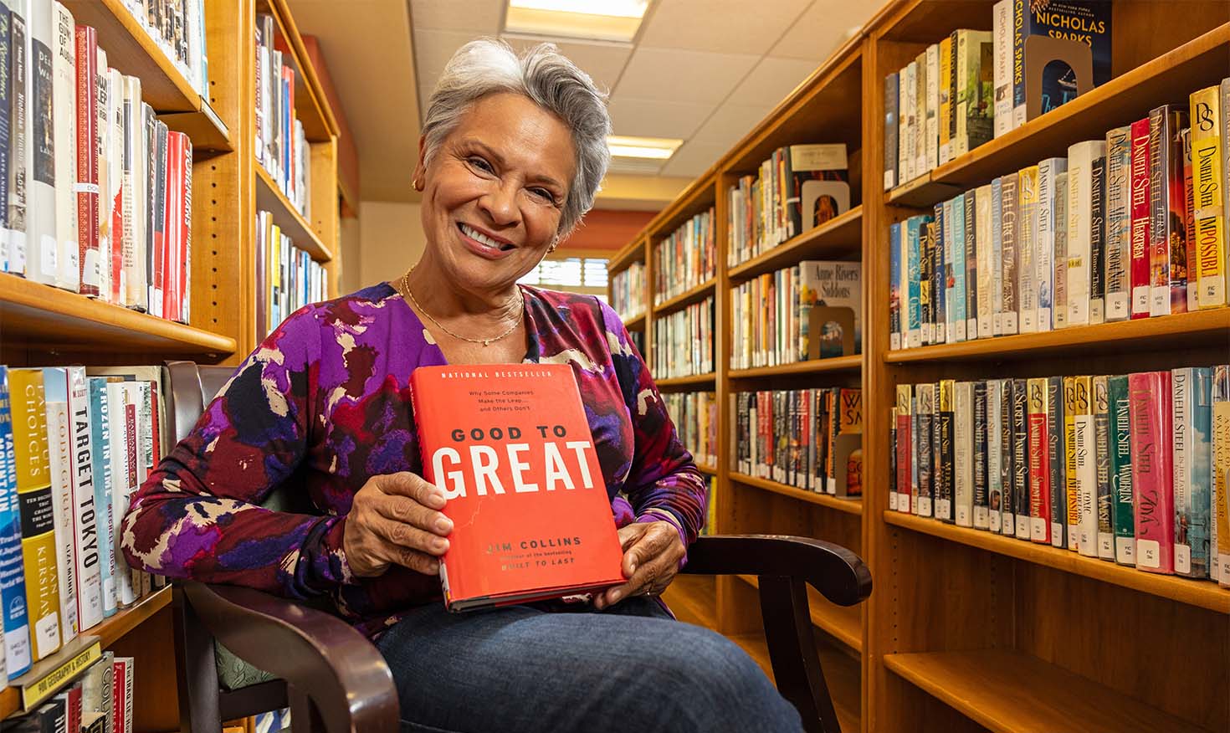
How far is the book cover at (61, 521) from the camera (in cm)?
87.0
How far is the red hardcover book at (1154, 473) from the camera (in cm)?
119.6
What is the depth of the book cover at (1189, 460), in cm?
113.7
